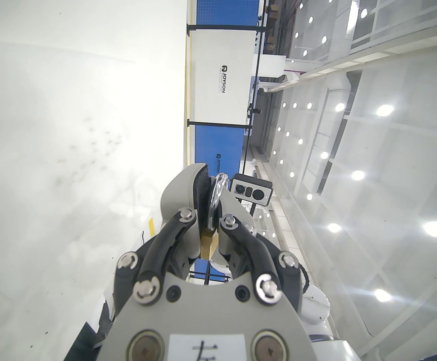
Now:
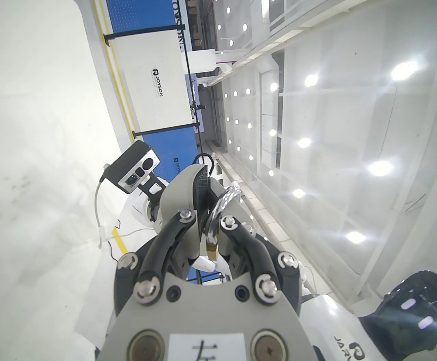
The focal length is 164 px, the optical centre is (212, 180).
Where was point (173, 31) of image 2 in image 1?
[252, 32]
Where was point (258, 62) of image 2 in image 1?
[329, 78]
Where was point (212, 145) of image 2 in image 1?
[255, 151]
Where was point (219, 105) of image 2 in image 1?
[273, 113]
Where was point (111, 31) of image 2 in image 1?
[194, 22]
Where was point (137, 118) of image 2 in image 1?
[195, 108]
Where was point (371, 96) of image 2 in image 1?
out of view
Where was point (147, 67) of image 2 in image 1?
[218, 63]
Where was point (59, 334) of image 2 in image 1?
[101, 284]
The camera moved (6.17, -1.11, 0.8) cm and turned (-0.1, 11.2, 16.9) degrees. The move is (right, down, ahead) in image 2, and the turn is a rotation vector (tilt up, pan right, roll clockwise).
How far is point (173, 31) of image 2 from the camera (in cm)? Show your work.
Same point in image 1: (252, 32)
Lens distortion: too large to triangulate
Estimated depth ≈ 241.6 cm
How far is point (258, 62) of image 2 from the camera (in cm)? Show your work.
Same point in image 1: (329, 78)
Lens distortion: too large to triangulate
Estimated depth ≈ 849.3 cm
